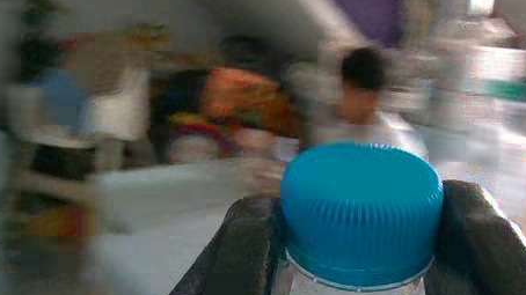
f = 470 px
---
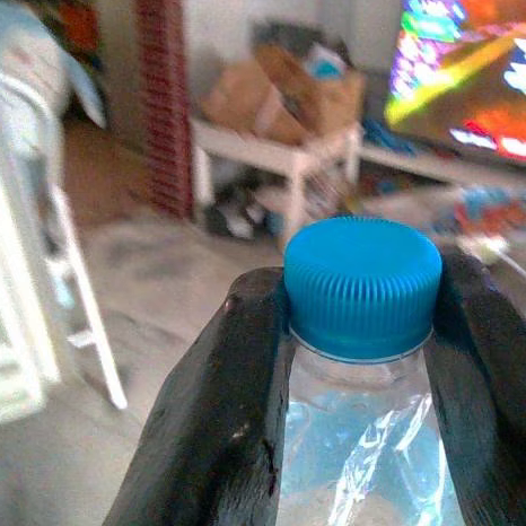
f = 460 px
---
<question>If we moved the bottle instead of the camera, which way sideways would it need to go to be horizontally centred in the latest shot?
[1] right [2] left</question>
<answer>2</answer>
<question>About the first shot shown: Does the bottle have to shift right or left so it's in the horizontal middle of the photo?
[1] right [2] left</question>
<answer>2</answer>
